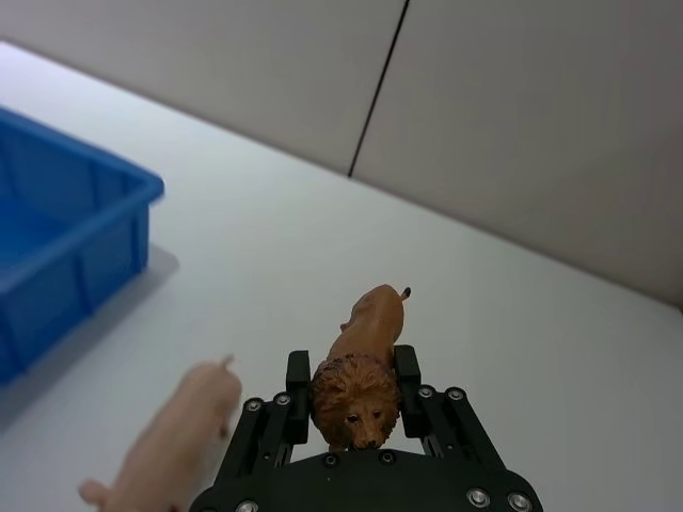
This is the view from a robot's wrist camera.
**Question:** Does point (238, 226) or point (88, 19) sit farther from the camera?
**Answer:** point (88, 19)

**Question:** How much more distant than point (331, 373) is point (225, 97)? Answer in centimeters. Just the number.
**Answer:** 34.7

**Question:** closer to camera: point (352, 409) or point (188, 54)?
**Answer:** point (352, 409)

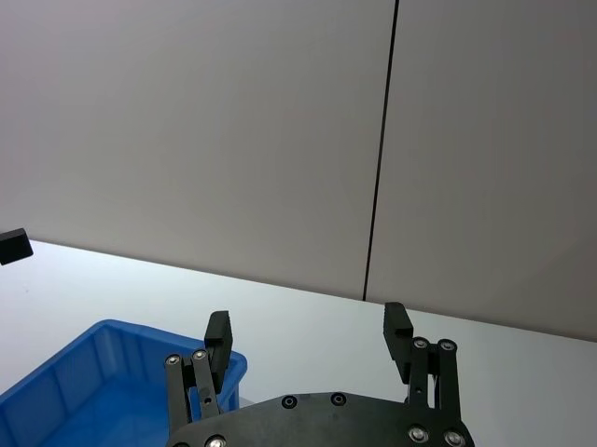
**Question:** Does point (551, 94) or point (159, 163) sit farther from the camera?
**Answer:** point (159, 163)

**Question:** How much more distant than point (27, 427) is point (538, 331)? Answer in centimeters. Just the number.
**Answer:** 18.0

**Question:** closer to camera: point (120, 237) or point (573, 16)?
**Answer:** point (573, 16)

